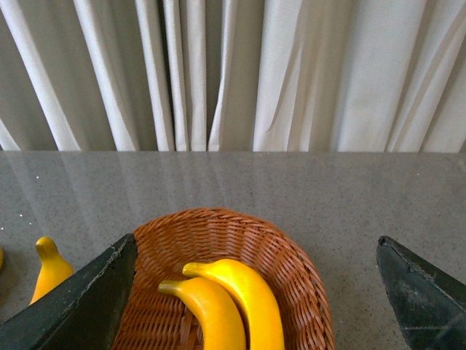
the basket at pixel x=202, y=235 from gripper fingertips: 0.284 meters
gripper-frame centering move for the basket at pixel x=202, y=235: left 0.048 meters, down 0.182 meters
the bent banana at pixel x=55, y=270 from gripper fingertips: 0.286 meters
